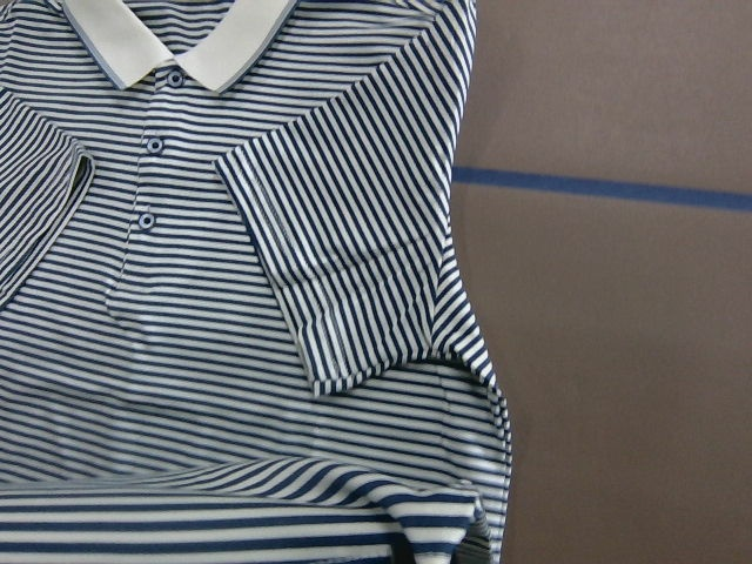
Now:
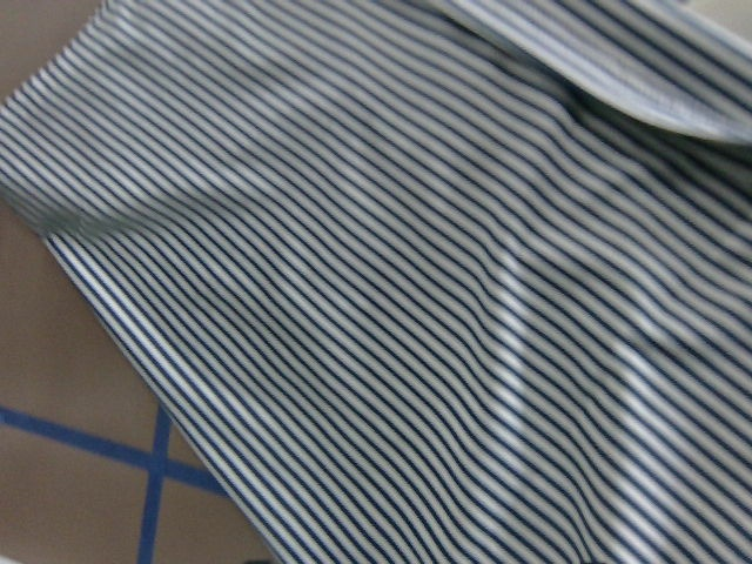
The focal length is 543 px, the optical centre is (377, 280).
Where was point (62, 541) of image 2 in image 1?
out of view
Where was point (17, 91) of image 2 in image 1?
out of view
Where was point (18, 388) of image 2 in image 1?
out of view
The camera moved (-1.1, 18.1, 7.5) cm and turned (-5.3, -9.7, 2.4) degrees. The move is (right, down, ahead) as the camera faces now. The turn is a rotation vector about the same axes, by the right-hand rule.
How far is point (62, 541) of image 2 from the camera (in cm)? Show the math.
In image 1: out of view, so can't triangulate
Estimated depth ≈ 31.7 cm
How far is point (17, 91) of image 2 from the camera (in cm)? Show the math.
In image 1: out of view, so can't triangulate
Estimated depth ≈ 33.9 cm
